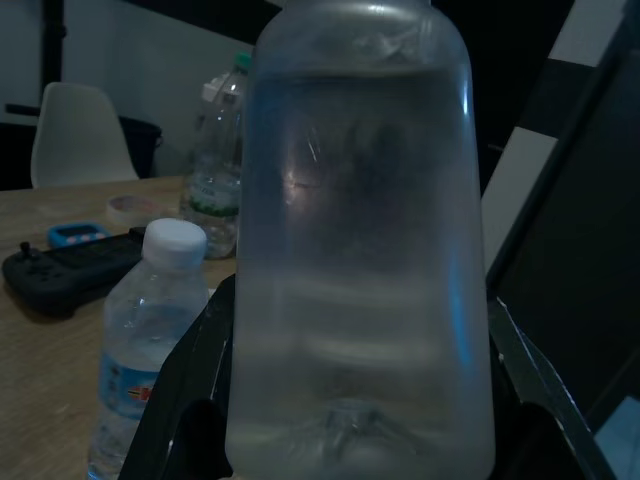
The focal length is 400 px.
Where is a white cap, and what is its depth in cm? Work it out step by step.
Location: (174, 245)
Opposite edges: (144, 239), (205, 250)
Apparent size = sqrt((205 - 144)^2 + (250 - 239)^2) = 62 px
Real size ≈ 2.9 cm
Depth = focal length * real size / apparent size = 400 * 2.9 / 62 = 18.7 cm
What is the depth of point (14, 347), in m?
0.330
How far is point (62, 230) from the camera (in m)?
0.511
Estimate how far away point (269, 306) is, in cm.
6.8
